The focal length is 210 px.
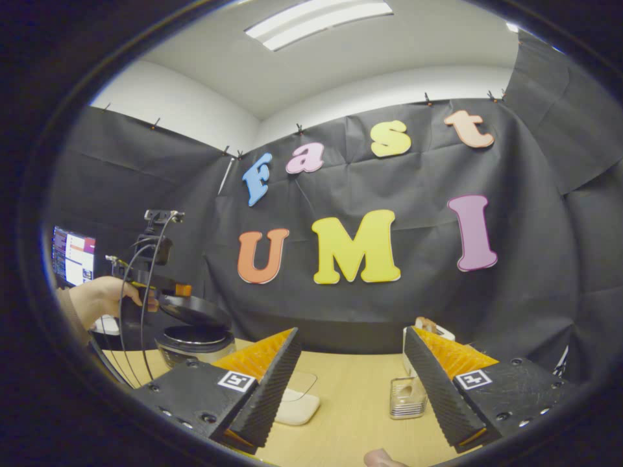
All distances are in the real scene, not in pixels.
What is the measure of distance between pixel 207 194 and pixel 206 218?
0.194 m

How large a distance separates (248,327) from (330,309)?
1.632 feet

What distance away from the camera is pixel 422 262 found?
65.8 cm

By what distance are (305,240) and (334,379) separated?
25.58 inches

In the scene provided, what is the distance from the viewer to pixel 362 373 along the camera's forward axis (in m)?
0.536

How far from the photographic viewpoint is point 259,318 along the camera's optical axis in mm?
944

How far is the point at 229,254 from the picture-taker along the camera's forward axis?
1156 mm

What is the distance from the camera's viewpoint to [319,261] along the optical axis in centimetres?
88.0

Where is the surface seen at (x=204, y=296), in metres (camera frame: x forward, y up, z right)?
(1.155, -0.417, -0.688)

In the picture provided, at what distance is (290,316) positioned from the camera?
33.74 inches

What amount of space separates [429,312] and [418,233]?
12.86 inches

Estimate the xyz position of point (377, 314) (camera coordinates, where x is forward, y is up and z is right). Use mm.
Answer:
(693, -329, 232)

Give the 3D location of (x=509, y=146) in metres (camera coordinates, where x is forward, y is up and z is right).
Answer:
(0.544, 0.471, 0.815)

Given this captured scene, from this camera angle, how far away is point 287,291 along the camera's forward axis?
908 millimetres

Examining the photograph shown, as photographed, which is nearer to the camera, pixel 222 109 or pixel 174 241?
pixel 174 241

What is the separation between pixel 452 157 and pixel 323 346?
41.53 inches

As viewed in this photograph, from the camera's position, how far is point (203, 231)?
1261 millimetres

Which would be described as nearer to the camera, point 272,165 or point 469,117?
point 469,117

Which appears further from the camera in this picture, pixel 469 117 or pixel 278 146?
pixel 278 146

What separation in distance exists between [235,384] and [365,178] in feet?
3.079

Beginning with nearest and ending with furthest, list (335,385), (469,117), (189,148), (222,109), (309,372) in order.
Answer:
(335,385) → (309,372) → (469,117) → (189,148) → (222,109)

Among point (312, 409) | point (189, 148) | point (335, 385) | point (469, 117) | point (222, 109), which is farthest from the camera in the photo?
point (222, 109)

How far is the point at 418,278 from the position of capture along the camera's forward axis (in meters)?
0.649
